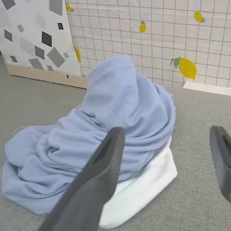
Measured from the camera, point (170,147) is 31.2 centimetres away.
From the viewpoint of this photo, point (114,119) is 27.2 centimetres away.
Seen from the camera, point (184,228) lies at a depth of 21.5 centimetres.
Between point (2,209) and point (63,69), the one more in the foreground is point (2,209).
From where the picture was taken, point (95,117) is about 29.7 centimetres away.
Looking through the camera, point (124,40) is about 102.9 centimetres away.
